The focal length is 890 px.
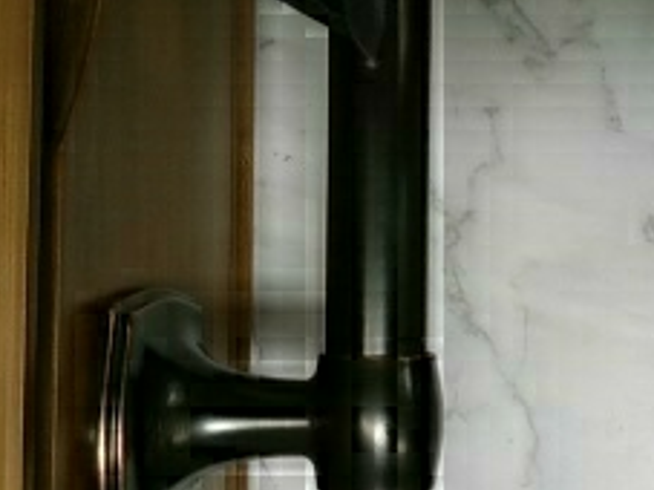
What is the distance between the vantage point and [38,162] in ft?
0.485

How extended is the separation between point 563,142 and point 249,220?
0.093 m

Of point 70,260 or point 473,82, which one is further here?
point 473,82

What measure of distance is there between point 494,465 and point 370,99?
0.411 feet

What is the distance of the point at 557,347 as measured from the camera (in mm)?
250

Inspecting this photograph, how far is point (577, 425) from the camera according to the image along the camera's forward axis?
9.77 inches

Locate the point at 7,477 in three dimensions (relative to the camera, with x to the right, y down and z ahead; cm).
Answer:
(-4.9, 3.6, 14.4)

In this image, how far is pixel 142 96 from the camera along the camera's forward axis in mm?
190

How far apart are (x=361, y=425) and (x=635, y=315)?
10.8 cm

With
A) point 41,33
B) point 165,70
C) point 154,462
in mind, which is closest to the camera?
point 41,33

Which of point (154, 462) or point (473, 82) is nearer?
point (154, 462)

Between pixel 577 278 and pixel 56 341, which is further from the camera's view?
pixel 577 278

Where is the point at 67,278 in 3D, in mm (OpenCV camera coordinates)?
(-44, 6, 157)

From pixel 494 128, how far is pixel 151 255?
0.110 m

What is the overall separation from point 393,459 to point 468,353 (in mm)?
86

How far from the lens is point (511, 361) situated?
0.252 metres

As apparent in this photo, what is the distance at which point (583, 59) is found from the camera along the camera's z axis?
25.0cm

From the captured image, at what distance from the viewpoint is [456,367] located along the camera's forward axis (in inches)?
10.05

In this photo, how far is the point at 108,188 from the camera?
0.571ft

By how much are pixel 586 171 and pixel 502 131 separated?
2.7cm

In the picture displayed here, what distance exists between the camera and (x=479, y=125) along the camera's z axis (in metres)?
0.255

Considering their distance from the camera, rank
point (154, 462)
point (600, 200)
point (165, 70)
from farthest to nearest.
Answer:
point (600, 200) > point (165, 70) > point (154, 462)

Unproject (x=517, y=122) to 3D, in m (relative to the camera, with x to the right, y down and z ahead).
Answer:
(0.055, -0.036, 0.253)
